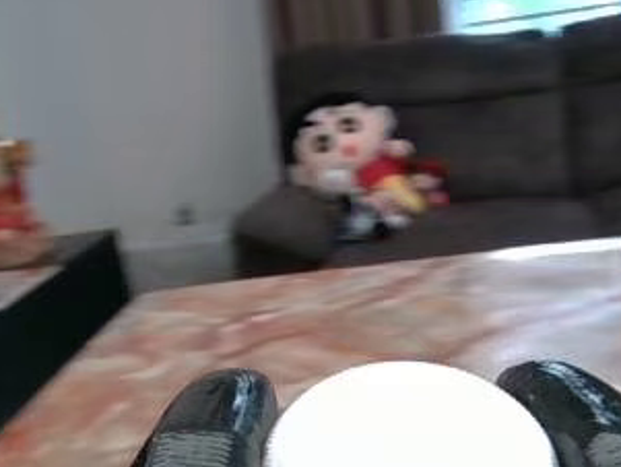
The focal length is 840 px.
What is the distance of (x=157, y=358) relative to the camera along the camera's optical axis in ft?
2.47

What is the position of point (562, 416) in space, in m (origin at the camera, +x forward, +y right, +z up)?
(0.081, 0.025, -0.018)

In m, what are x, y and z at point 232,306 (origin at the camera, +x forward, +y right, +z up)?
(0.866, -0.082, -0.077)

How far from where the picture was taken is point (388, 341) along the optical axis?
2.285 feet

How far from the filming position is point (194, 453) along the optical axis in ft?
0.24

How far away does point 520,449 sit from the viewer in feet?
0.26

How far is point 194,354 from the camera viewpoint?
29.51 inches

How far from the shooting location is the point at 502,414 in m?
0.08

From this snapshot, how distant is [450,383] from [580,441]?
0.051 ft

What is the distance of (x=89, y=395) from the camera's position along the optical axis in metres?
0.69

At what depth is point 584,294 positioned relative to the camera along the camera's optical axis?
73.3cm

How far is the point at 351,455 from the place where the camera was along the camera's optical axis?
79 mm

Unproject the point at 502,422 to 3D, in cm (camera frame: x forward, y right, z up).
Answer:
(8.1, 1.9, -1.9)
